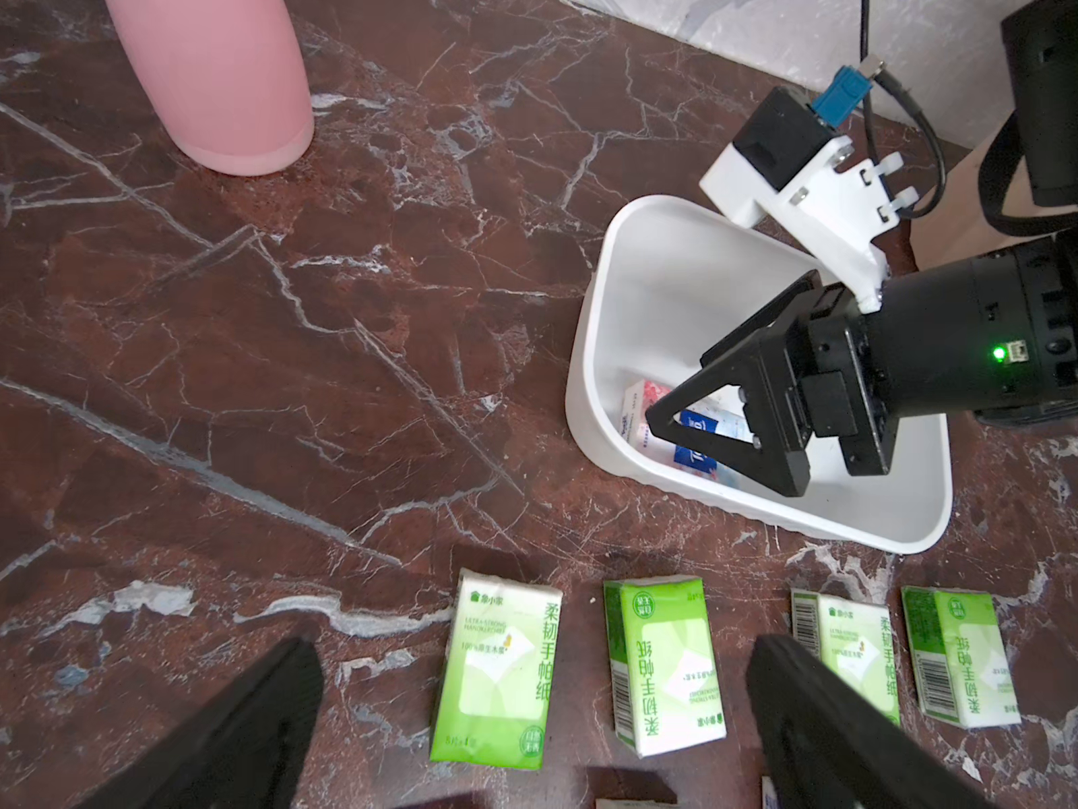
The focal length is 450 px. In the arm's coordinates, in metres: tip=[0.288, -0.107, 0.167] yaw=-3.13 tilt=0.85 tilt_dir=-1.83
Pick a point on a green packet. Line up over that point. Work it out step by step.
Green packet: pixel (492, 709)
Going straight down, the gripper lands at: (454, 610)
Gap right in the image ≈ 0.019 m
Gap up in the image ≈ -0.039 m
Image right, in the arm's axes = (cos(yaw), sin(yaw)) = (cos(-3.13), sin(-3.13)) = (-1.000, -0.012)
Image up, in the arm's axes = (-sin(yaw), cos(yaw)) = (0.012, -1.000)
Move = gap right × image right + gap up × image up = 0.019 × (-1.000, -0.012) + (-0.039) × (0.012, -1.000) = (-0.019, 0.039) m
Goal = tip + move = (0.288, -0.107) + (-0.019, 0.039) = (0.269, -0.068) m
Distance to move = √((-0.019)² + 0.039²) = 0.043 m
Lined up already (within 0.02 m)? 0.043 ≥ 0.02, so no
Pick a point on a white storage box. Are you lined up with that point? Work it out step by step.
White storage box: pixel (690, 271)
Going straight down, the gripper lands at: (454, 610)
Gap right in the image ≈ 0.147 m
Gap up in the image ≈ 0.195 m
Image right, in the arm's axes = (cos(yaw), sin(yaw)) = (cos(-3.13), sin(-3.13)) = (-1.000, -0.012)
Image up, in the arm's axes = (-sin(yaw), cos(yaw)) = (0.012, -1.000)
Move = gap right × image right + gap up × image up = 0.147 × (-1.000, -0.012) + 0.195 × (0.012, -1.000) = (-0.145, -0.197) m
Goal = tip + move = (0.288, -0.107) + (-0.145, -0.197) = (0.143, -0.304) m
Distance to move = √((-0.145)² + (-0.197)²) = 0.245 m
Lined up (within 0.02 m)? 0.245 ≥ 0.02, so no
